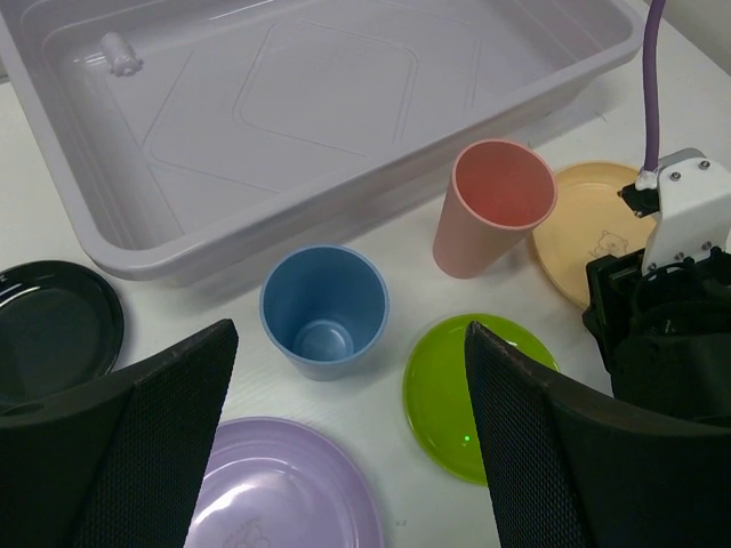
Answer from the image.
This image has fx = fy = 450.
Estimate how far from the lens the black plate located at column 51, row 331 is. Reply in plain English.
Along the camera's viewing axis, the black plate located at column 51, row 331 is 39.4 centimetres out.
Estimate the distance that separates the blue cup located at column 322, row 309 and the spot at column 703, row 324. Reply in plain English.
The distance from the blue cup located at column 322, row 309 to the spot at column 703, row 324 is 28.0 centimetres.
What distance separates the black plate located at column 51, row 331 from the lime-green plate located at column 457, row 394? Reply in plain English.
A straight line from the black plate located at column 51, row 331 to the lime-green plate located at column 457, row 394 would be 36.8 centimetres long.
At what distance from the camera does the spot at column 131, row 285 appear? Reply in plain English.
In this image, the depth of the spot at column 131, row 285 is roughly 42.6 centimetres.
